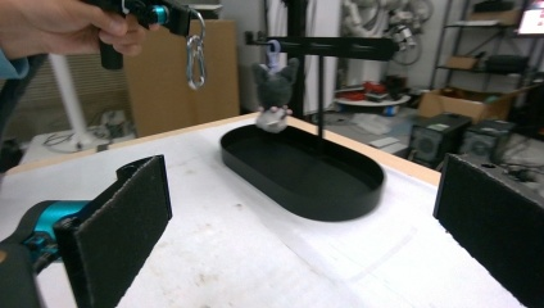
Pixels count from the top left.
I want to know how far the point at [491, 159] is from the small grey plush toy at [276, 97]. (Unit: meters)
1.47
So how far away from us is the small grey plush toy at [276, 97] in this picture? (Unit: meters)
0.48
how far between the point at [131, 64] and the point at [316, 175]
(Unit: meters)
1.70
Depth check: which is nearer the camera, the point at [316, 175] or the point at [439, 140]?
point at [316, 175]
